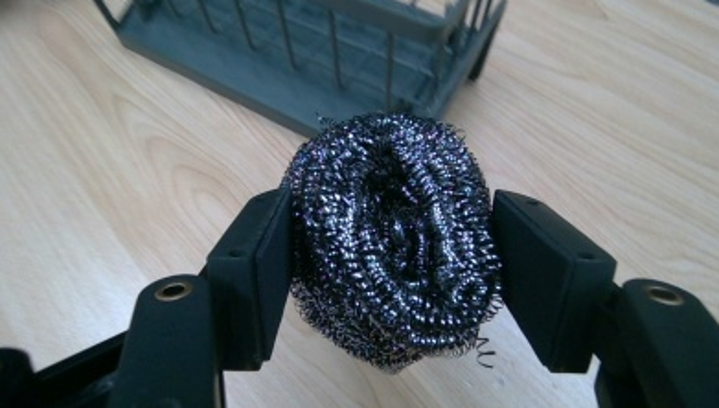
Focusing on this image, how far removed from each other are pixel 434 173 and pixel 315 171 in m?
0.029

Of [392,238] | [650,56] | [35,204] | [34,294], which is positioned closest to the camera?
[392,238]

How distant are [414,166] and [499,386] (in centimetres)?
12.7

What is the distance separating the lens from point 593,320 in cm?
7.4

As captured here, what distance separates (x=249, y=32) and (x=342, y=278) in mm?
205

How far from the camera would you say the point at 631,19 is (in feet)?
0.916

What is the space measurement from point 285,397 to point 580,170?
0.635 ft

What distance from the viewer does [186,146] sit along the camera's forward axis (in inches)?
9.30

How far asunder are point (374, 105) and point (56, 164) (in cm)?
19.0

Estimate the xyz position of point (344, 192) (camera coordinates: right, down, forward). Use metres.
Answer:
(-0.003, -0.003, 0.094)

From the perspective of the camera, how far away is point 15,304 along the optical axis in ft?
0.642

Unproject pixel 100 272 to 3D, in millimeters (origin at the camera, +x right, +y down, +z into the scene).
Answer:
(-131, 35, 201)

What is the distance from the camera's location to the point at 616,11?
0.283 m

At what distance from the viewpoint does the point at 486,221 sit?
0.312 feet

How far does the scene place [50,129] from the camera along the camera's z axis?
246mm

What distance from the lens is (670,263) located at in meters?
0.198

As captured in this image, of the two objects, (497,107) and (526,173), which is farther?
(497,107)

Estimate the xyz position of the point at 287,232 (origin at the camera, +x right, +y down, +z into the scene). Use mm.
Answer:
(-17, 7, 92)

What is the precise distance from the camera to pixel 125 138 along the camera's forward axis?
9.45 inches

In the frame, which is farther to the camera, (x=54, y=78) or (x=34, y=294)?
(x=54, y=78)

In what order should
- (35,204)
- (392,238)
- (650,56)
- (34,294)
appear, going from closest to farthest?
(392,238), (34,294), (35,204), (650,56)

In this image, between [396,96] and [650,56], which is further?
[650,56]

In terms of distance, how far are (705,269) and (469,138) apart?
0.438ft
